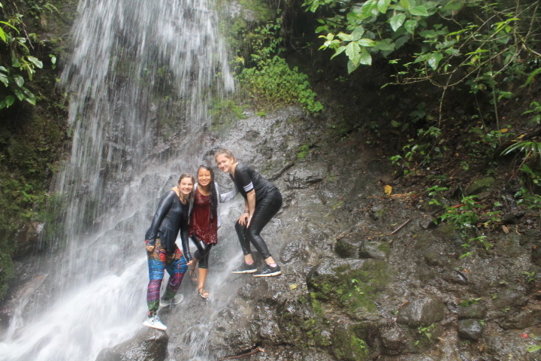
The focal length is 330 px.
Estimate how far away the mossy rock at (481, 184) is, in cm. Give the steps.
Endpoints: (464, 192), (494, 179)
Real size ≈ 40.7 cm
Size in the image = √((494 − 464)² + (192 − 179)²) = 33 px
Depth = focal length × real size / size in the image = 330 × 40.7 / 33 = 407.0 cm
